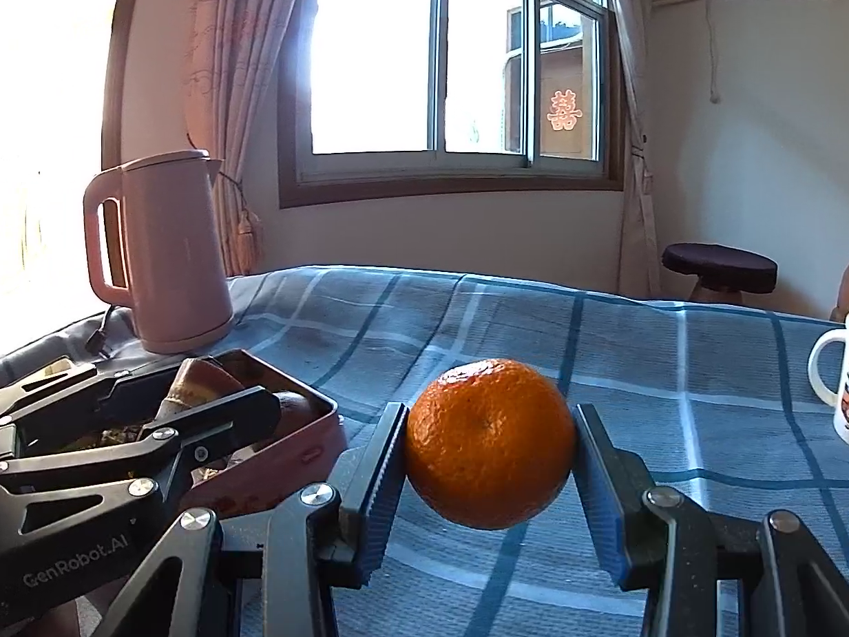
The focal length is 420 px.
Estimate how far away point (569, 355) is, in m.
0.37
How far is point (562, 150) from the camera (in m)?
2.06
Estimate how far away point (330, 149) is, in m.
1.26
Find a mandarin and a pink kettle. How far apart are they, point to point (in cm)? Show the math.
Mandarin: pixel (491, 437), depth ≈ 9.5 cm
Pink kettle: pixel (177, 294), depth ≈ 38.7 cm
Difference across the image ≈ 35.5 cm
Depth difference = 38.7 − 9.5 = 29.2 cm
Distance = √(difference across the image² + depth difference²) = √(35.5² + 29.2²) = 46.0 cm
